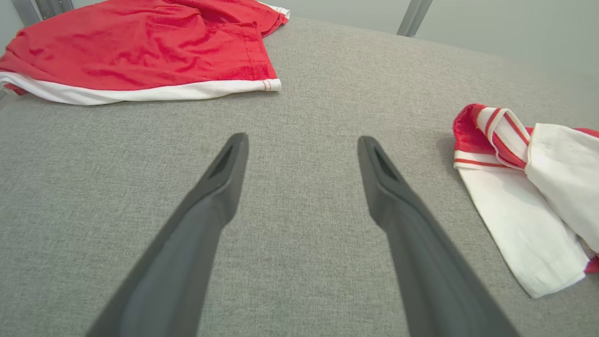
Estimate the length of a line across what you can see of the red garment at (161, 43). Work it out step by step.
Physical span ~ 28.1 cm
Edge pixels: (4, 52), (262, 38)
Span in the image = sqrt((262 - 4)**2 + (52 - 38)**2) = 258 px
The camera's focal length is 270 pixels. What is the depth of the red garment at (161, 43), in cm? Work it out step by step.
Distance from the camera = focal length * physical span / span in the image = 270 * 28.1 / 258 = 29.4 cm
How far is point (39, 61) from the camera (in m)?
0.27
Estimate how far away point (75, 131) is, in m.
0.23
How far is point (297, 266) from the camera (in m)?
0.19
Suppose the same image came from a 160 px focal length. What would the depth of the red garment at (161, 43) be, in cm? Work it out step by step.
Distance from the camera = focal length * physical span / span in the image = 160 * 28.1 / 258 = 17.4 cm
